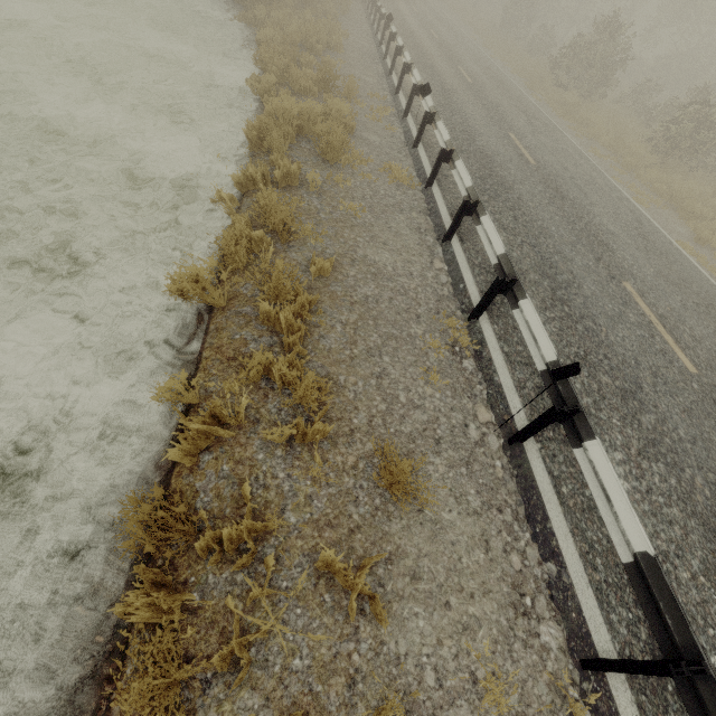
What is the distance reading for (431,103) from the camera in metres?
9.06

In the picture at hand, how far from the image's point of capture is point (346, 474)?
355 cm

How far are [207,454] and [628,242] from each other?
1017 centimetres

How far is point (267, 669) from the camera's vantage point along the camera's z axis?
254cm

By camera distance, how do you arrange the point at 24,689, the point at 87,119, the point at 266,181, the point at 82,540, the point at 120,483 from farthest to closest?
the point at 87,119, the point at 266,181, the point at 120,483, the point at 82,540, the point at 24,689

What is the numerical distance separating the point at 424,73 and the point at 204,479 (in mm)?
16601

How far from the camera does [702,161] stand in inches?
643

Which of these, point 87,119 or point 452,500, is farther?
point 87,119

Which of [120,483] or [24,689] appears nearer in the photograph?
[24,689]

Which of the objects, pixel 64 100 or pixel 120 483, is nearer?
pixel 120 483

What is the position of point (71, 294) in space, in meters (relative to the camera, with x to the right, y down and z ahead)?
(-3.67, -0.81, 4.57)

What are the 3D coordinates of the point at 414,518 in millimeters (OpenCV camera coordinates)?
(546, 1553, 3463)

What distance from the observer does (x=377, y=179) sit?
7.71 metres

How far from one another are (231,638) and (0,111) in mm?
9647

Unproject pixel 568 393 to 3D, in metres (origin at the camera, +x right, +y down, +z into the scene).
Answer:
(2.27, 0.38, 3.85)

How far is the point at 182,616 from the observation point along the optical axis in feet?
8.53

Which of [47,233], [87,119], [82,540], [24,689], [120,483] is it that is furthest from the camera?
[87,119]

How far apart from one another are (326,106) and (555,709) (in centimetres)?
1086

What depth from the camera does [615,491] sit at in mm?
3221

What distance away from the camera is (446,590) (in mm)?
3152

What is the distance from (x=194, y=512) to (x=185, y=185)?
5917 millimetres

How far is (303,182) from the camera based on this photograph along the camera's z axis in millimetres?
6816
